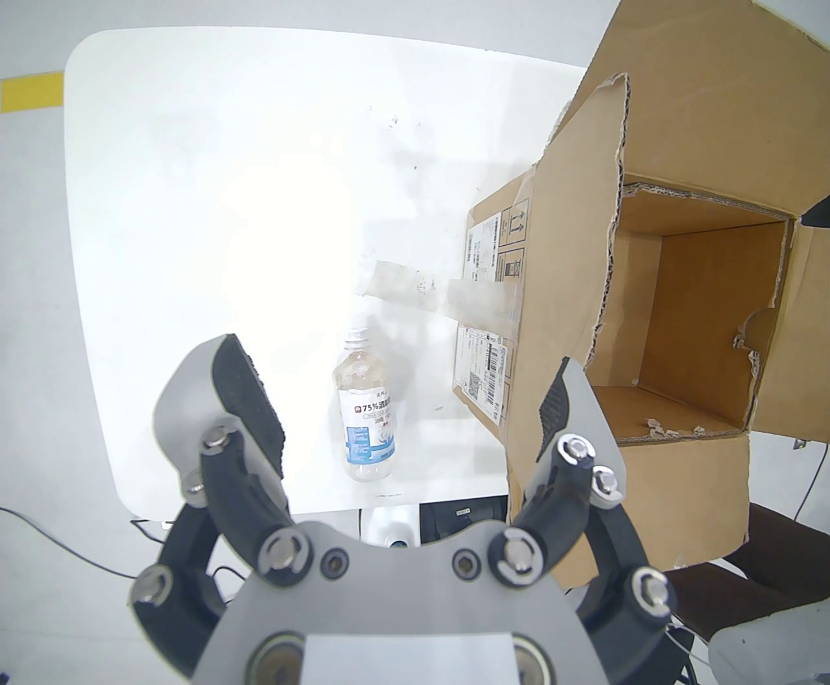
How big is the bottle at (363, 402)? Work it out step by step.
Actual span ≈ 18.3 cm
Endpoints: (352, 327), (375, 480)
Span in pixels = √((375 - 352)² + (480 - 327)²) = 155 px
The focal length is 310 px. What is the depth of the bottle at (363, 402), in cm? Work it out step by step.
Distance from the camera = focal length · actual span / span in pixels = 310 · 18.3 / 155 = 36.6 cm
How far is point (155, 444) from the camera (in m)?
0.381
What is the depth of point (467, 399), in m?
0.366
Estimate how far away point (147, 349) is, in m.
0.358
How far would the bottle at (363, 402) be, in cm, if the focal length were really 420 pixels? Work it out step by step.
Distance from the camera = focal length · actual span / span in pixels = 420 · 18.3 / 155 = 49.6 cm
